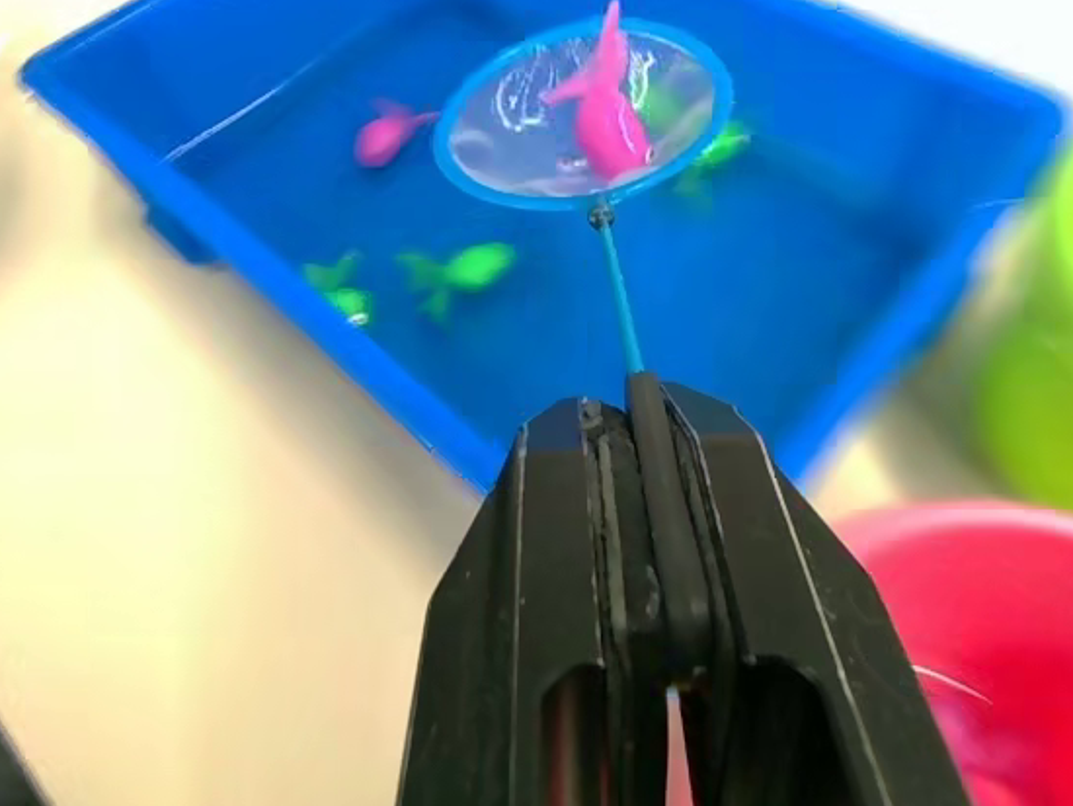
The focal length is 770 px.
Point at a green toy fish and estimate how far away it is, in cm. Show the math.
Pixel: (476, 266)
Opposite edges: (419, 290), (507, 244)
Apparent span = sqrt((507 - 419)**2 + (290 - 244)**2) = 99 px
Physical span ~ 3.5 cm
Depth = focal length * physical span / apparent span = 770 * 3.5 / 99 = 27.2 cm
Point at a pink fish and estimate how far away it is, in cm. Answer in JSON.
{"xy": [381, 139], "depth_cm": 29.8}
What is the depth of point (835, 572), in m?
0.060
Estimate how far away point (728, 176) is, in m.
0.275
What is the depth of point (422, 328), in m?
0.261
